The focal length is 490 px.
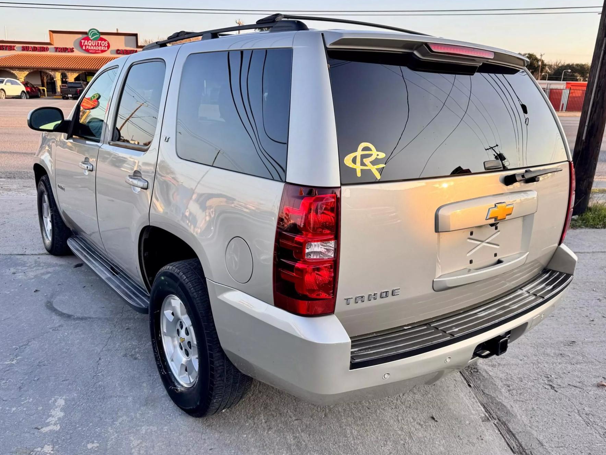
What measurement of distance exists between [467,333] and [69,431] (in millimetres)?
2129

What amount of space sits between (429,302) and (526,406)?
1182mm

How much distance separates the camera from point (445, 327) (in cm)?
238

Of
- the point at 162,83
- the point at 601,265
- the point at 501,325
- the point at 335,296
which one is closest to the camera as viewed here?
the point at 335,296

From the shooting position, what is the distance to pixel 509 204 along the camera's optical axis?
2.45 metres

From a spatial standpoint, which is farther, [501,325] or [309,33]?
[501,325]

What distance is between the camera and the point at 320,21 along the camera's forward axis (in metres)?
2.82

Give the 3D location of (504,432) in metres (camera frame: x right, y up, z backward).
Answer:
(1.12, -1.14, -2.72)

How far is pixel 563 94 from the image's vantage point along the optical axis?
43020mm

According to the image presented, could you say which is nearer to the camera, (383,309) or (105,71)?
(383,309)

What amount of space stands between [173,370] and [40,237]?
3663 mm

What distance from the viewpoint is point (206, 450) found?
2540 millimetres

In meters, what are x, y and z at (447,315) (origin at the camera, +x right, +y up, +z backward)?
(0.73, -0.45, -2.48)

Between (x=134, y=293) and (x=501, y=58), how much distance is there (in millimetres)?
2698

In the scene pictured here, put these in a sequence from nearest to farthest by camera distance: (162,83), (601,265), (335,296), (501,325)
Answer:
(335,296)
(501,325)
(162,83)
(601,265)

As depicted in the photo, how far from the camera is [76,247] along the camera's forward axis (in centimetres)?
443

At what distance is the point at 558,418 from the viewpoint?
2.83 meters

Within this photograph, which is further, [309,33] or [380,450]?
[380,450]

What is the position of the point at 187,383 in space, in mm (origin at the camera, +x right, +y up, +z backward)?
(-657, -886, -2800)

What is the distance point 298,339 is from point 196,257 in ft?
3.16

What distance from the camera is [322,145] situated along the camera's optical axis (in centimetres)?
196

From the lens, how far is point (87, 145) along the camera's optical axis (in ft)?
12.4

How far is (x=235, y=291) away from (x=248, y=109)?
84 cm
